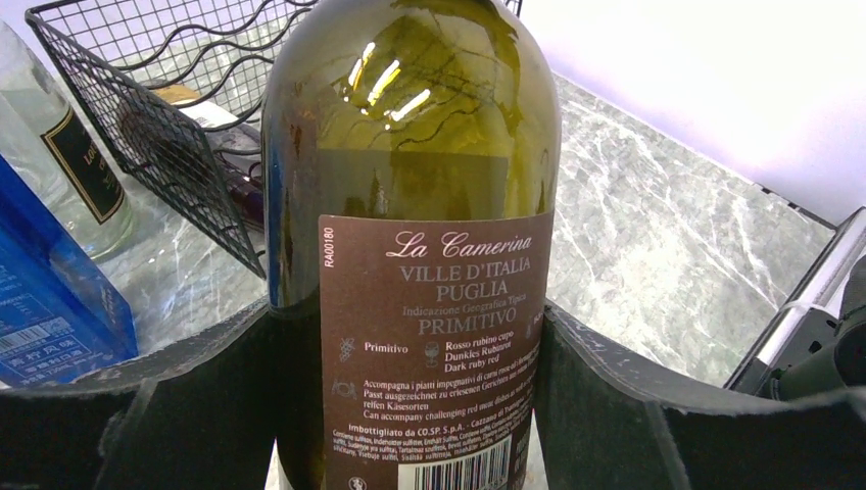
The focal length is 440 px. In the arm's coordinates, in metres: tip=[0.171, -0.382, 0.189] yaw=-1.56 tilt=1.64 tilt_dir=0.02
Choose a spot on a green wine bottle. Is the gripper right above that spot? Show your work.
Green wine bottle: at (410, 117)
Going straight down, the gripper lands at: (413, 299)
Offset right in the picture ≈ -0.006 m
Offset up in the picture ≈ -0.012 m (as if seen from straight overhead; perspective puts the point's pixel above the landing spot)
Picture right, in the arm's axes = (cos(yaw), sin(yaw)) = (cos(-1.56), sin(-1.56)) = (0.011, -1.000)
Picture up, in the arm's axes = (-sin(yaw), cos(yaw)) = (1.000, 0.011)
Move = offset right · picture right + offset up · picture up = -0.006 · (0.011, -1.000) + (-0.012) · (1.000, 0.011) = (-0.012, 0.006) m
New position = tip + move = (0.171, -0.382) + (-0.012, 0.006) = (0.159, -0.376) m
Length of the move = √((-0.012)² + 0.006²) = 0.013 m
Lined up (within 0.02 m)? 0.013 < 0.02, so yes
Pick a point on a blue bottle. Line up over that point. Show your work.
Blue bottle: at (67, 331)
Going straight down, the gripper lands at: (413, 299)
Offset right in the picture ≈ -0.189 m
Offset up in the picture ≈ 0.042 m (as if seen from straight overhead; perspective puts the point's pixel below the landing spot)
Picture right, in the arm's axes = (cos(yaw), sin(yaw)) = (cos(-1.56), sin(-1.56)) = (0.011, -1.000)
Picture up, in the arm's axes = (-sin(yaw), cos(yaw)) = (1.000, 0.011)
Move = offset right · picture right + offset up · picture up = -0.189 · (0.011, -1.000) + 0.042 · (1.000, 0.011) = (0.040, 0.189) m
New position = tip + move = (0.171, -0.382) + (0.040, 0.189) = (0.211, -0.193) m
Length of the move = √(0.040² + 0.189²) = 0.193 m
Lined up to begin with (within 0.02 m)? 0.193 ≥ 0.02, so no
